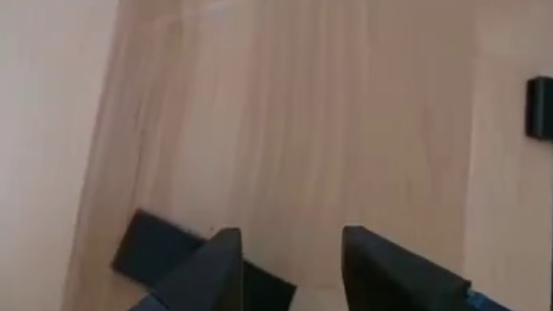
Depth estimate for the spot at pixel (547, 209), please. No need to be exact. Reply in plain English.
=> The depth is 21 cm.
Could you tell me how far apart the spot at pixel (164, 271) and the spot at pixel (44, 308) really are? No need to be exact. Reply in plain English.
=> I get 4 cm.
Can you see whether the spot at pixel (53, 84) or the spot at pixel (461, 174) is farther from the camera? Reply in plain English.
=> The spot at pixel (461, 174), I'd say.
I'd like to know the distance between the spot at pixel (53, 84) and the spot at pixel (407, 151). No need to be exact. Reply in plain English.
=> 13 cm or so.
